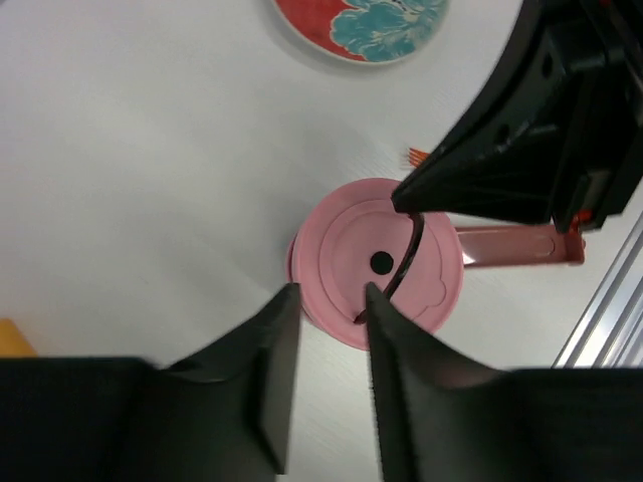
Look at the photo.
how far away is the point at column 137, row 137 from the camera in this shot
About 0.399 metres.

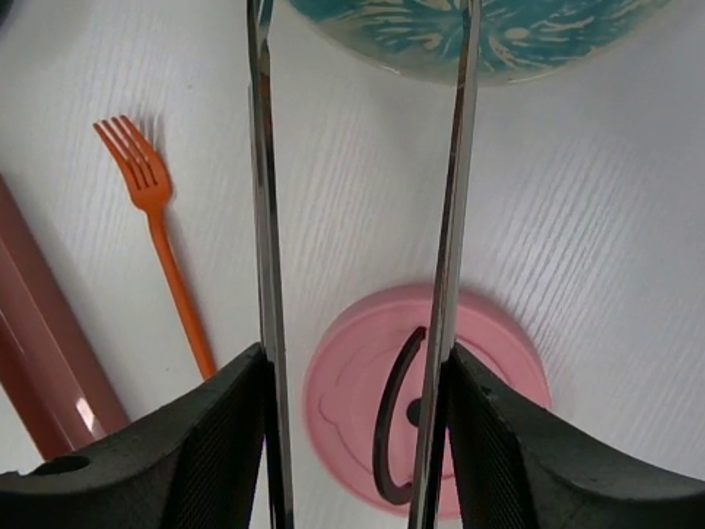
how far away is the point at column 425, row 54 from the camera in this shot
About 0.230 metres.

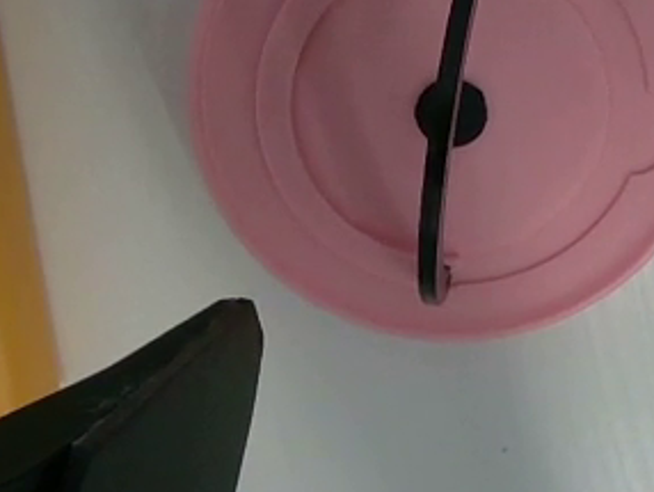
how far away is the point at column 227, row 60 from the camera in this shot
About 0.204 metres.

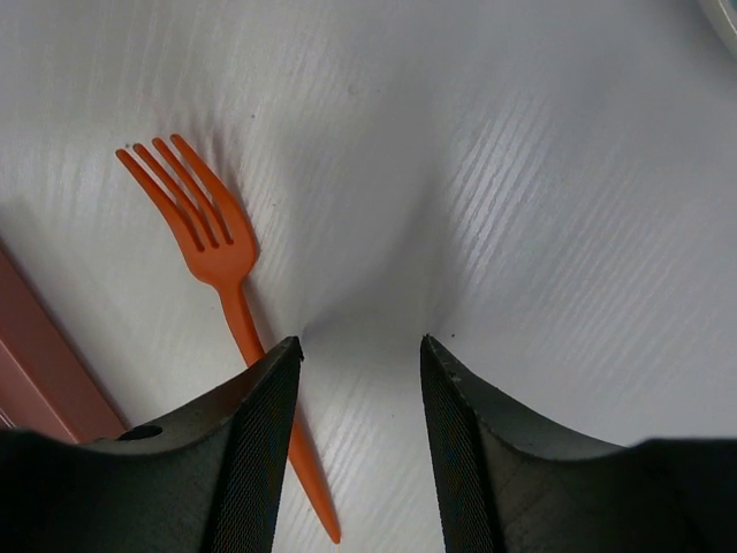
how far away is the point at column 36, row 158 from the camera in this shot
About 0.128 metres.

